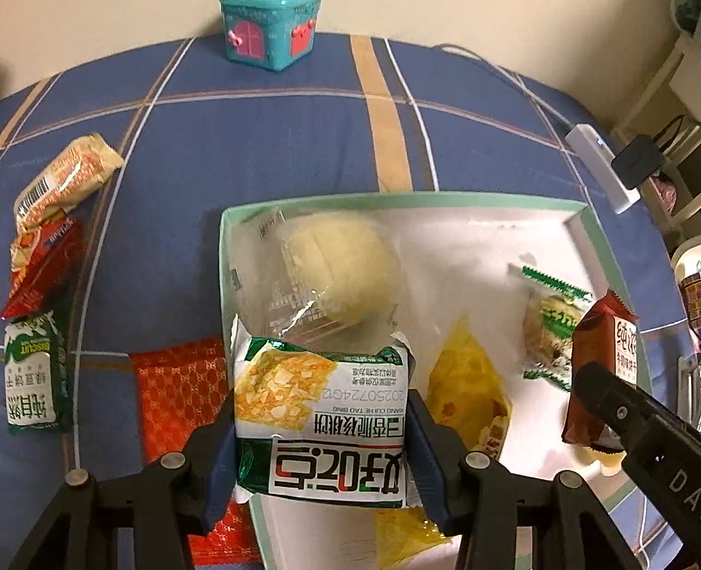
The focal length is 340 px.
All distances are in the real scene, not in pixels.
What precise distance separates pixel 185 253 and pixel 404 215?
138 mm

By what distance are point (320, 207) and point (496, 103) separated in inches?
11.66

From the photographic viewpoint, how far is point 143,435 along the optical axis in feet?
0.440

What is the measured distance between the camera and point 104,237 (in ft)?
0.585

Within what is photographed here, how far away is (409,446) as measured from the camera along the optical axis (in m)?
0.094

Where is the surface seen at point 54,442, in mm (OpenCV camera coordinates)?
(-173, 89, 122)

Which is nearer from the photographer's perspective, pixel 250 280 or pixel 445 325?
pixel 250 280

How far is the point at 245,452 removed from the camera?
0.089m

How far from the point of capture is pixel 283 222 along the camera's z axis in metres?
0.154

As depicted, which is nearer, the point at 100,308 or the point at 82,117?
the point at 100,308

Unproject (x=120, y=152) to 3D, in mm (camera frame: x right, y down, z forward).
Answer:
(-179, -111, 206)

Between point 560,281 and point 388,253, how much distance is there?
13.9 cm

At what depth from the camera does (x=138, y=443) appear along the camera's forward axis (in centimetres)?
13.7

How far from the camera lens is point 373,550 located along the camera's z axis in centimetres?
13.6

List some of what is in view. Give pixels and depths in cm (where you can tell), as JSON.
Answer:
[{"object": "orange packet", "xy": [62, 182], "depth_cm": 15.4}, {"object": "red packet", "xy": [43, 270], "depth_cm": 12.1}, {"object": "wrapped yellow bun", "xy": [339, 270], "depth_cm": 15.3}, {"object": "yellow wrapper", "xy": [467, 395], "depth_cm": 13.1}, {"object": "green biscuit packet", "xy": [32, 379]}, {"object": "green-edged snack", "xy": [549, 313], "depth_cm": 18.7}]

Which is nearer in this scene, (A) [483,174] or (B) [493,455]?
(B) [493,455]

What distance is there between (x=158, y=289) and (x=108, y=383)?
6.3 cm

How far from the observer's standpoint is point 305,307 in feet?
0.467
